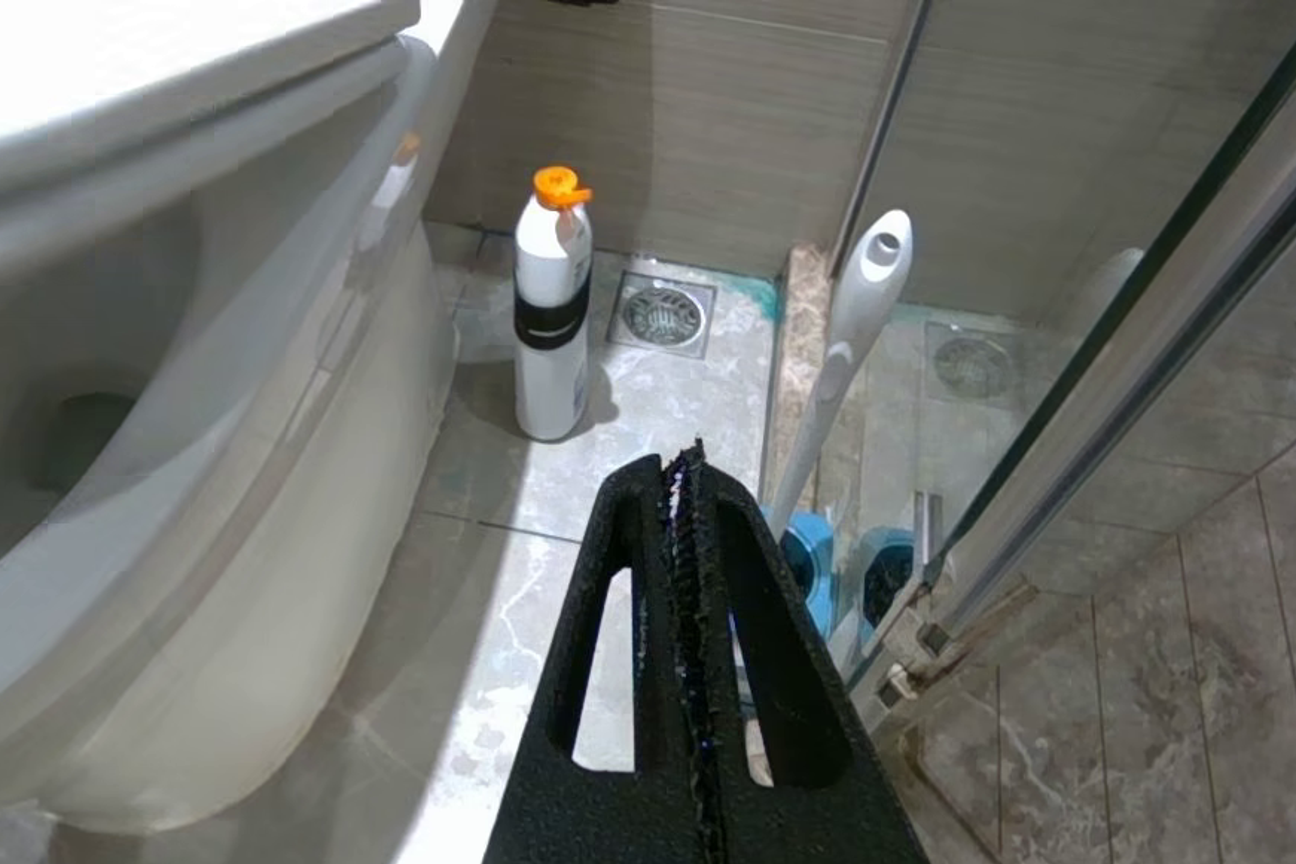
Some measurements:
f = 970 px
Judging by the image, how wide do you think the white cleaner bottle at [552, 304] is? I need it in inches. Around 2.4 in, I'd say.
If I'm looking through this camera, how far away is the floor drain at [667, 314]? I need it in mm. About 992 mm.
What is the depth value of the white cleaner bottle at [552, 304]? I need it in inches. It's 29.6 in away.
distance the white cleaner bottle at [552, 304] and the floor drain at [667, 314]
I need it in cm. I'd say 27.1 cm.
